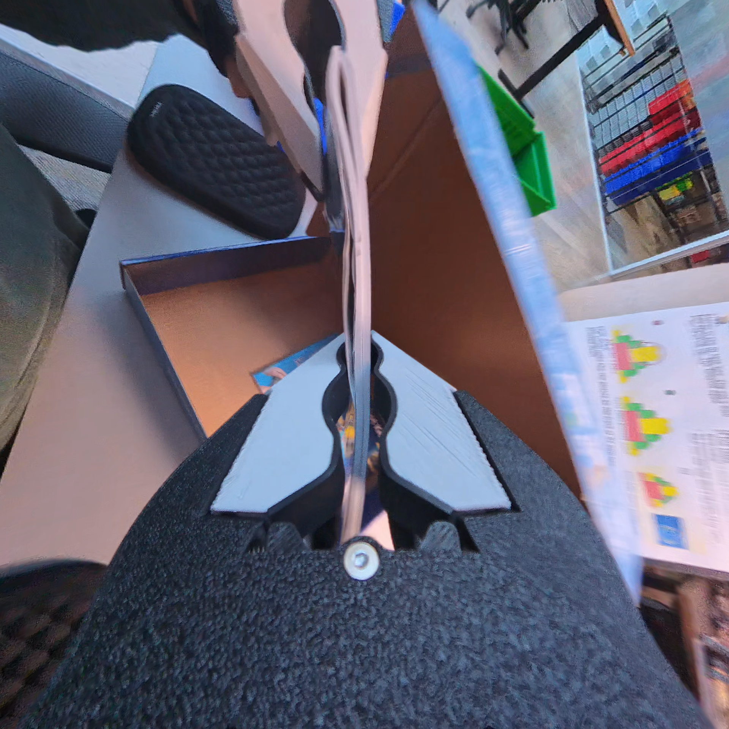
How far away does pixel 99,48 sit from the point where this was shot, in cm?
24 centimeters.
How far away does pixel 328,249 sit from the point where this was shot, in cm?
40 centimeters.
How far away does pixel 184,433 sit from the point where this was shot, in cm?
29 centimeters.
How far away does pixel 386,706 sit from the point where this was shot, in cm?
4 centimeters.
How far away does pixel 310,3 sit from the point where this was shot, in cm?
14 centimeters.
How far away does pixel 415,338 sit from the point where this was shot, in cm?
36 centimeters.
